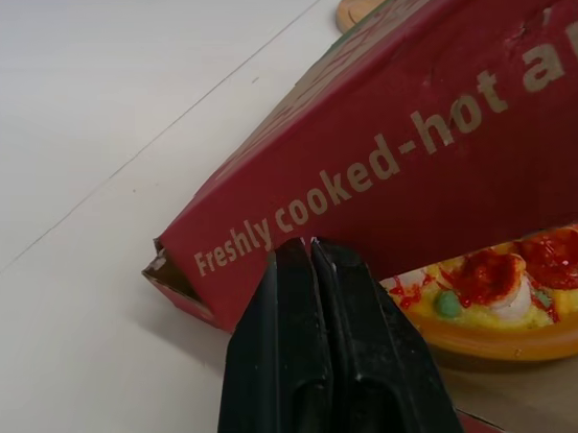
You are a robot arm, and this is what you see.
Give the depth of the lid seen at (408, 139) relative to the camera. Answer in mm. Approx. 83 mm.
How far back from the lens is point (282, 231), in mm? Approx. 112 mm.
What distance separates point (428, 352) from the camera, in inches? Approx. 2.6 in.
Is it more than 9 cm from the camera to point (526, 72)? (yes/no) No.
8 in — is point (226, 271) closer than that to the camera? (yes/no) Yes.
